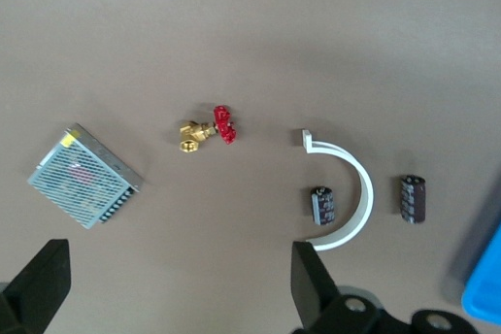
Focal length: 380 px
Q: how far are the fingertips from the white curved clamp?
A. 0.747 metres
B. 0.448 metres
B
